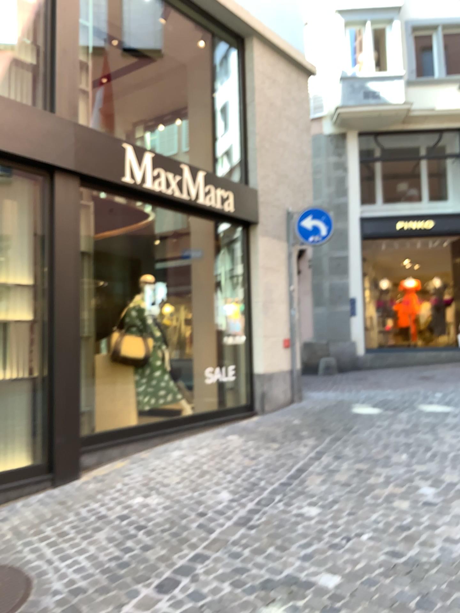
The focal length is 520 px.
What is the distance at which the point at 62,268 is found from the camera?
14.7 feet

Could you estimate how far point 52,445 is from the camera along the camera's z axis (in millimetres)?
4398

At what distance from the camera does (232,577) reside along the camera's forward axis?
272 centimetres

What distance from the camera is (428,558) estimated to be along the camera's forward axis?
270 centimetres

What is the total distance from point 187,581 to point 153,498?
1.21m

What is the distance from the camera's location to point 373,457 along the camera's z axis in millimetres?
4484

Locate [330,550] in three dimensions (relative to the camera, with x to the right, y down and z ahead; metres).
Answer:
(0.56, 1.38, 2.90)

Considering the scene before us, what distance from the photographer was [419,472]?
399 centimetres

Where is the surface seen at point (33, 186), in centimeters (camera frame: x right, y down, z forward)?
(-168, -100, 441)

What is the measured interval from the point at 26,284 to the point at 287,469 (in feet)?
8.75

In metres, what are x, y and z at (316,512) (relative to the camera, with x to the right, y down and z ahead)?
(0.57, 1.38, 3.44)

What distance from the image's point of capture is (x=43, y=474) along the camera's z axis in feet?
14.4

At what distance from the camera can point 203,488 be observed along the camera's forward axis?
4.03m

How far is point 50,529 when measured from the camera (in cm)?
346

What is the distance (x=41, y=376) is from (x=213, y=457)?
1.71m
